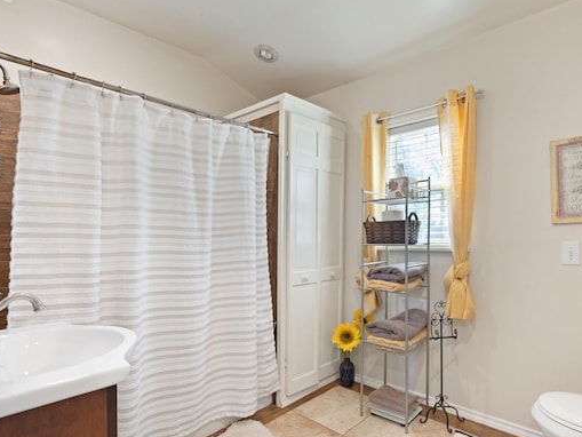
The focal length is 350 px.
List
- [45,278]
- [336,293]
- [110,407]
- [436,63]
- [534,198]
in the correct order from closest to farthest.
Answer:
[110,407]
[45,278]
[534,198]
[436,63]
[336,293]

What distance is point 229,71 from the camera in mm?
2978

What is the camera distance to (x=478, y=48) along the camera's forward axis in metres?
2.14

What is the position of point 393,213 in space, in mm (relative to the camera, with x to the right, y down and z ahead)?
(686, -35, 2308)

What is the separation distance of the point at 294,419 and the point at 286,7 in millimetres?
2595

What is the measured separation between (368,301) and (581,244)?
4.35 ft

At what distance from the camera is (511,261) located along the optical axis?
199 centimetres

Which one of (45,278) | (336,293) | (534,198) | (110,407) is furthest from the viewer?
(336,293)

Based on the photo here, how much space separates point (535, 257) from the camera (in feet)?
6.25

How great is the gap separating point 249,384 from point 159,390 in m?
0.55

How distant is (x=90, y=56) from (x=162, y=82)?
1.54 ft

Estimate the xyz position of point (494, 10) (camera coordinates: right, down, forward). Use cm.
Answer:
(117, -119, 195)

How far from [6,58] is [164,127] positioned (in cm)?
67

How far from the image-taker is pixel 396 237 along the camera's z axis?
2.18m

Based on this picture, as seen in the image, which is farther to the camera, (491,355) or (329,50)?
(329,50)

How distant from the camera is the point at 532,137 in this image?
75.7 inches

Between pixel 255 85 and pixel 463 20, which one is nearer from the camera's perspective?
pixel 463 20

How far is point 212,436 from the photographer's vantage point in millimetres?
2109

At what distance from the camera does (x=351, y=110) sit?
2.83 meters

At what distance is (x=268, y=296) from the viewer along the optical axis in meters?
2.35

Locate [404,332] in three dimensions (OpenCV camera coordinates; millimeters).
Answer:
(689, 688, 2112)

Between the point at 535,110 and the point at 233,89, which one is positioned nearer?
the point at 535,110

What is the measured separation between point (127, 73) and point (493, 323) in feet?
9.44
